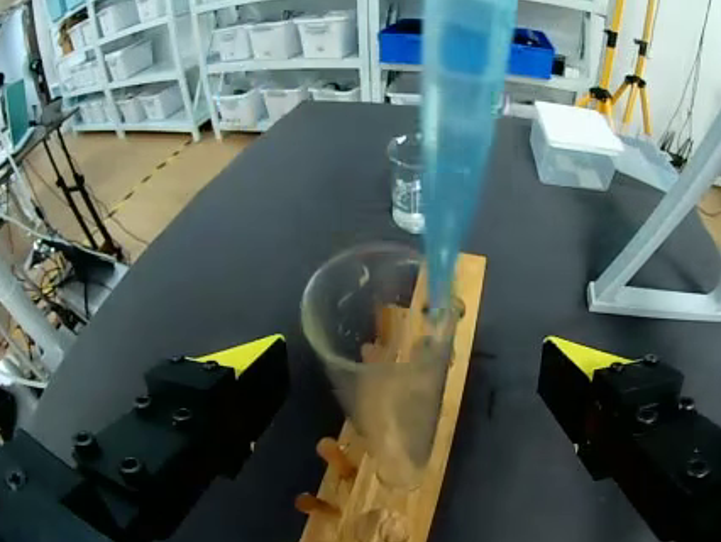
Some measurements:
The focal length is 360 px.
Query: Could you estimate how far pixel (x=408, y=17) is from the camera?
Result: 177.0 centimetres
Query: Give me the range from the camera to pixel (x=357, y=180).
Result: 43.4 centimetres
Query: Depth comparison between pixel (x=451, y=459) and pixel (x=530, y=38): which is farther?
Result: pixel (x=530, y=38)
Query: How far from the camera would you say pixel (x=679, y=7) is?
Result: 99.8 centimetres
